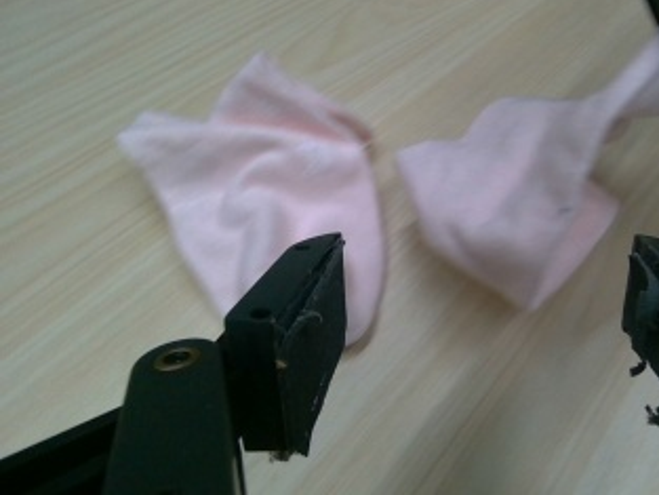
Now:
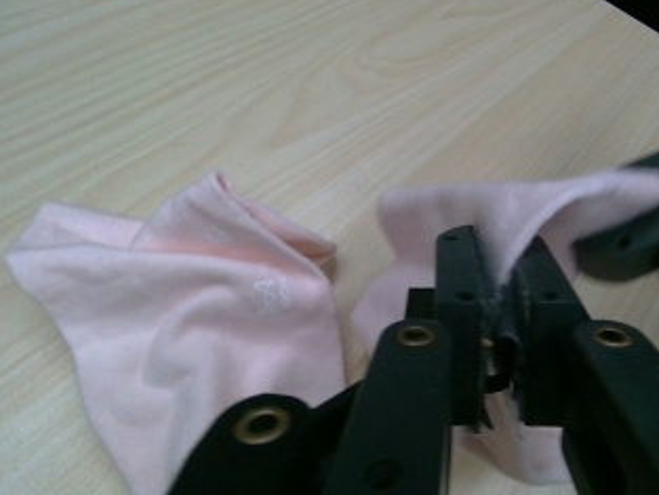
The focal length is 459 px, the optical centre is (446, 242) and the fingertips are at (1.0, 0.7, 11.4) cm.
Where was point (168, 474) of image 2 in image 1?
[240, 289]
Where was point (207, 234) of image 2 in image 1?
[259, 109]
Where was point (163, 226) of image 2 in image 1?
[226, 105]
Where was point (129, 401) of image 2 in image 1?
[208, 239]
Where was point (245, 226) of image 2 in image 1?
[286, 96]
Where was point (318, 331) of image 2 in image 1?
[357, 190]
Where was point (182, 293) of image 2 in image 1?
[244, 158]
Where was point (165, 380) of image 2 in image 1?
[234, 223]
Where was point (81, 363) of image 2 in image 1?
[173, 216]
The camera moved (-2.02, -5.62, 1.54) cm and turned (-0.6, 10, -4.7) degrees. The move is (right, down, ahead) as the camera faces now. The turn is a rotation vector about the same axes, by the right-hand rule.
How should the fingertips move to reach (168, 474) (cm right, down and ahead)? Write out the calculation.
Same point in image 1: (240, 289)
Lens distortion: small
Without the rotation = (240, 289) rotated by (0.6, -10, 4.7) degrees = (131, 266)
Shift in y = 266 - 474 = -208 px
Pixels from centre = 266 - 242 = 24 px
Depth = (focal length * move down - pixels from centre * move ahead) / shift = (459 * (-5.62) - 24 * 1.54) / (-208) = (-2579.58 - 36.96) / (-208) = -2616.54 / (-208) = 12.6 cm
Right of the camera = (x - centre x) * depth / focal length = (168 - 446) * 12.6 / 459 = -7.6 cm
Down from the camera = (y - centre y) * depth / focal length = (474 - 242) * 12.6 / 459 = 6.4 cm
From the fingertips = (right, down, depth) - fingertips = (-7.6, 6.4, 12.6) - (1.0, 0.7, 11.4) = (-8.6, 5.7, 1.2) cm
Between the fingers? no
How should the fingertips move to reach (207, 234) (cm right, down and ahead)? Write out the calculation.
Same point in image 1: (259, 109)
Lens distortion: small
Without the rotation = (259, 109) rotated by (0.6, -10, 4.7) degrees = (170, 71)
Shift in y = 71 - 234 = -163 px
Pixels from centre = 71 - 242 = -171 px
Depth = (focal length * move down - pixels from centre * move ahead) / shift = (459 * (-5.62) - (-171) * 1.54) / (-163) = (-2579.58 - (-263.34)) / (-163) = -2316.24 / (-163) = 14.2 cm
Right of the camera = (x - centre x) * depth / focal length = (207 - 446) * 14.2 / 459 = -7.4 cm
Down from the camera = (y - centre y) * depth / focal length = (234 - 242) * 14.2 / 459 = -0.2 cm
From the fingertips = (right, down, depth) - fingertips = (-7.4, -0.2, 14.2) - (1.0, 0.7, 11.4) = (-8.4, -0.9, 2.8) cm
Between the fingers? no
